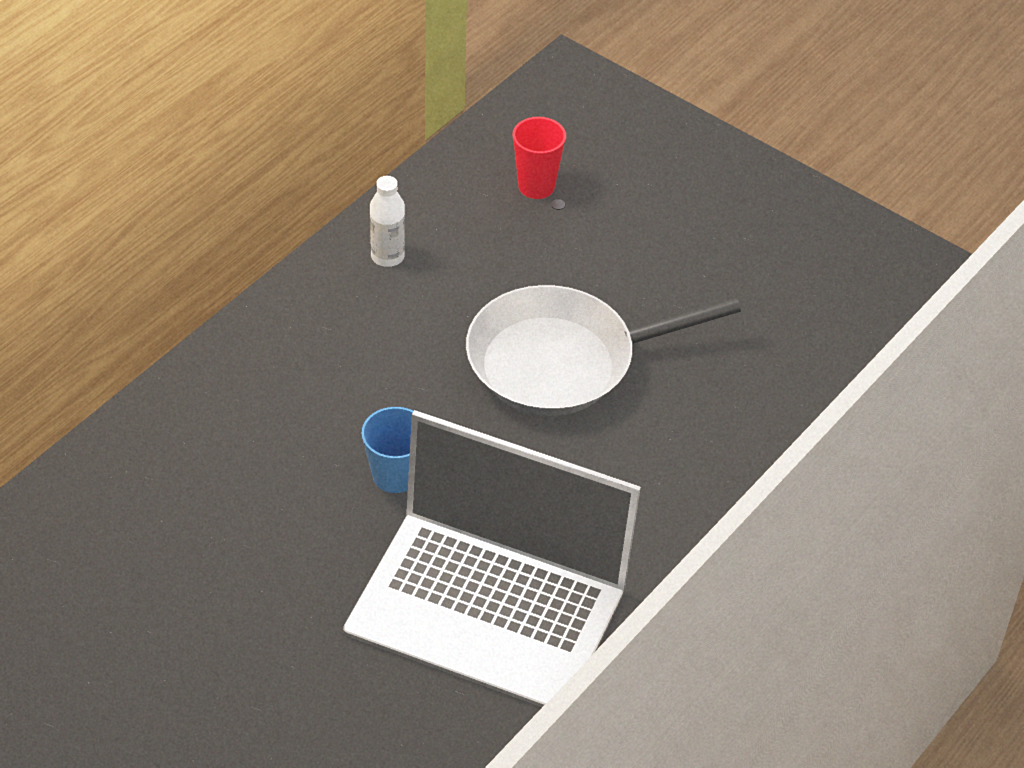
Actual length of the cup at (389, 447), please. Use cm.
About 11 centimeters.
the depth at the cup at (389, 447) in cm?
About 326 centimeters.
What would you say the width of the laptop is in cm?
About 32 centimeters.
